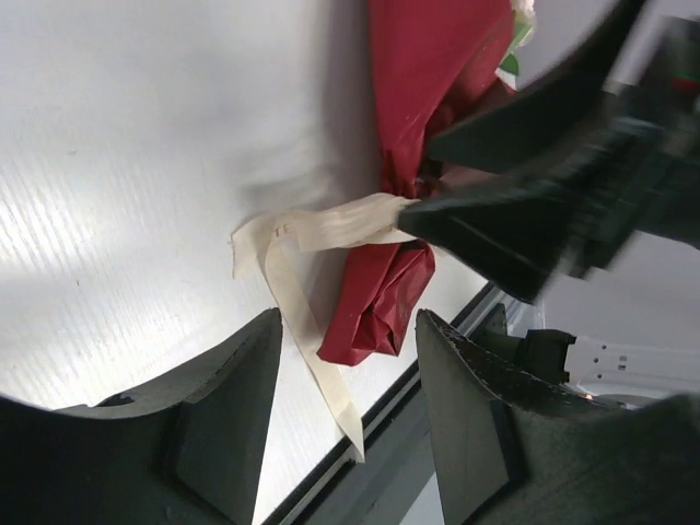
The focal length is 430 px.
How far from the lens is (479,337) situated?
0.646m

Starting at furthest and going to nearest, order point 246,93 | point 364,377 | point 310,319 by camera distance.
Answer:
point 364,377 → point 310,319 → point 246,93

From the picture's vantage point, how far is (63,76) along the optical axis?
0.222m

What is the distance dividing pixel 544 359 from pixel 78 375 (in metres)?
0.512

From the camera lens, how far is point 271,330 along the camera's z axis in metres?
0.129

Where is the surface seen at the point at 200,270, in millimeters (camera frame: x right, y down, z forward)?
(-104, 0, 291)

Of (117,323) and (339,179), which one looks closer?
(117,323)

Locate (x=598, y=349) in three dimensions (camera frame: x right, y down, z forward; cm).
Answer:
(29.3, 9.3, 50.1)

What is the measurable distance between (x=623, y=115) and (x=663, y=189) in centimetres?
2.9

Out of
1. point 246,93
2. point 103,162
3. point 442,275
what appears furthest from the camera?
point 442,275

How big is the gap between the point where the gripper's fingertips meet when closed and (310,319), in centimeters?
22.5

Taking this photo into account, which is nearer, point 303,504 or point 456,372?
point 456,372

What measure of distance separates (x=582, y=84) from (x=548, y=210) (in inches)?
2.88

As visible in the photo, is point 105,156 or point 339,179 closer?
point 105,156

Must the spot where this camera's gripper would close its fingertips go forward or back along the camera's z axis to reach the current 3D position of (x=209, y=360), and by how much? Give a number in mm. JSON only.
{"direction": "back", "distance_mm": 53}

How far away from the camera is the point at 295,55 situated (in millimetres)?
339

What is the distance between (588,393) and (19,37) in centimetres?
58.2

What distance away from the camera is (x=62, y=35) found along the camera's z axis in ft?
0.724

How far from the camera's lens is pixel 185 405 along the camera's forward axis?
0.225ft

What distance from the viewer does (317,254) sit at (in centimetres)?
37.1

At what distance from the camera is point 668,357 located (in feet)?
1.457

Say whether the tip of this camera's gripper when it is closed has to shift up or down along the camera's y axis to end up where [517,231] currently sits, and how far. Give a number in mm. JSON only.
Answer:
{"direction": "up", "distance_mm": 34}

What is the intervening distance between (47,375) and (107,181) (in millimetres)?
112

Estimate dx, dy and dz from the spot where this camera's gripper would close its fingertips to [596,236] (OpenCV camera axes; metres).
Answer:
(0.090, -0.029, 0.003)

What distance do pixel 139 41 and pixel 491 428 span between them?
284 millimetres

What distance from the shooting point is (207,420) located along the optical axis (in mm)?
73

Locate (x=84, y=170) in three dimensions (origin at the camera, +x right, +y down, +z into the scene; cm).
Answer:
(-14.8, -5.6, 23.4)
